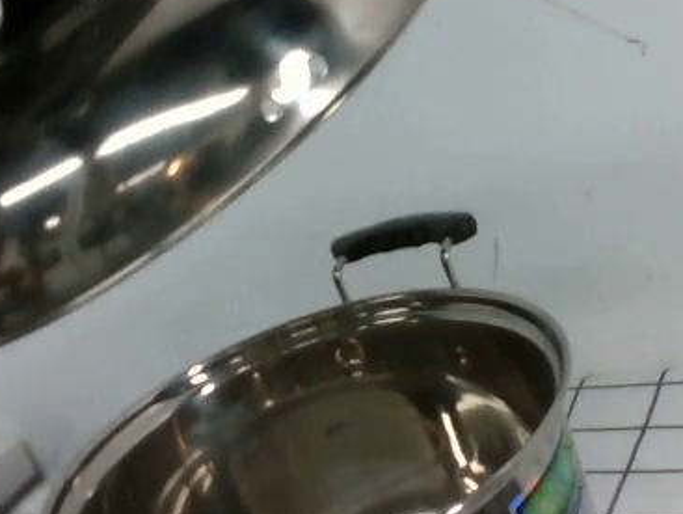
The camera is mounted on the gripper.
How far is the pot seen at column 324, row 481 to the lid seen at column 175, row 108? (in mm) 326 millimeters
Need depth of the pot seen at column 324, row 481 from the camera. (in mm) 556 millimeters
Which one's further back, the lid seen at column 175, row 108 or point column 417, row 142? point column 417, row 142
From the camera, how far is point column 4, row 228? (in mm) 274 millimeters
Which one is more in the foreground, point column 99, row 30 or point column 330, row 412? point column 99, row 30
